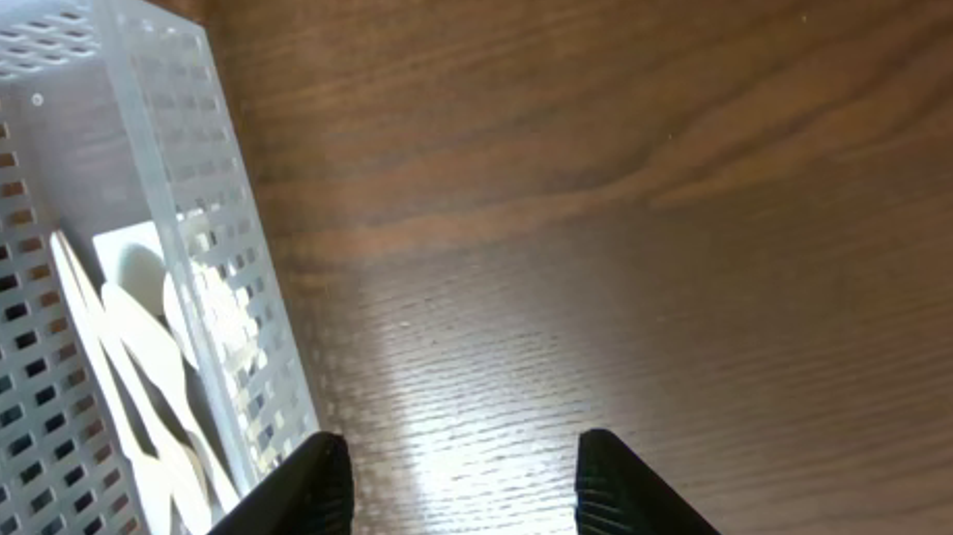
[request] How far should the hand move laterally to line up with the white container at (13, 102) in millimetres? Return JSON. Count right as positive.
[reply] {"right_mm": -207}
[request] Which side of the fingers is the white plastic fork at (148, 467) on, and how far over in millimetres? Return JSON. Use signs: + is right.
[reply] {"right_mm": -153}
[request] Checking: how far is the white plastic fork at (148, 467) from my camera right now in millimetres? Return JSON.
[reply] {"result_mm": 335}
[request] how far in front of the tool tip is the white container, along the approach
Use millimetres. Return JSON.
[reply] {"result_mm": 238}
